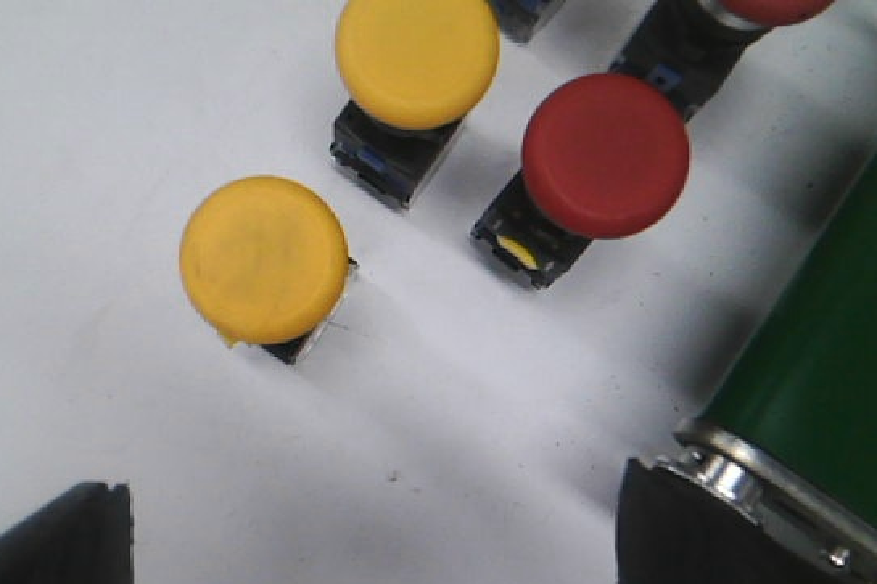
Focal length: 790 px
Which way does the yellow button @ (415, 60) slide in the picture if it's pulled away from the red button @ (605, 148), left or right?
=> left
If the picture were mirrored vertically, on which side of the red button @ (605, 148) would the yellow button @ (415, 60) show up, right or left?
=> left
